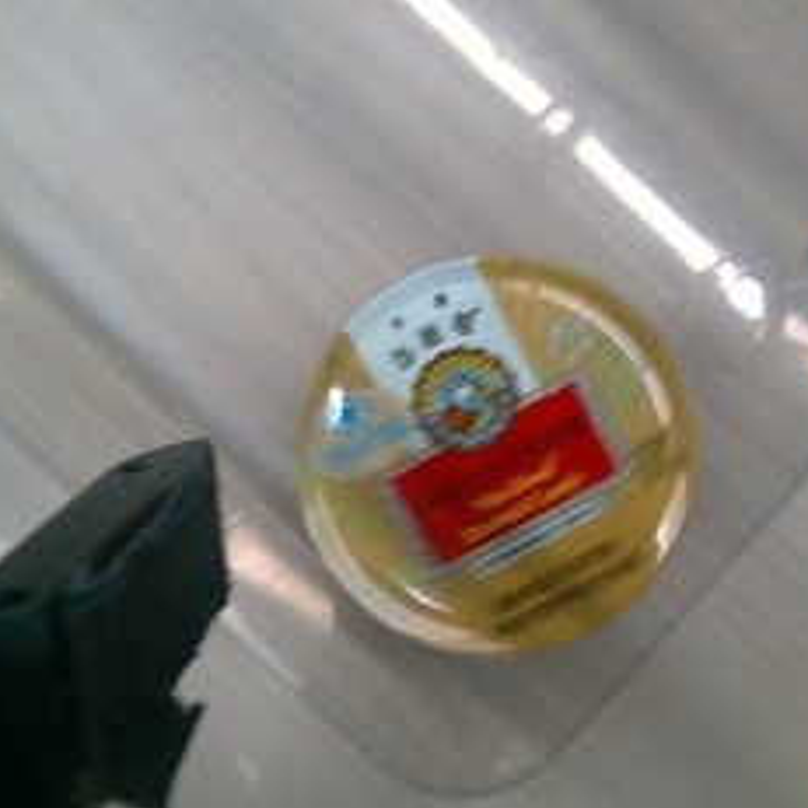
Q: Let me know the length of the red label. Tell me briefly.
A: Around 1.4 inches long.
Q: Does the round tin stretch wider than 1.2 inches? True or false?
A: True
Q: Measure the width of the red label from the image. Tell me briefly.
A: That'd be about 0.6 inches.
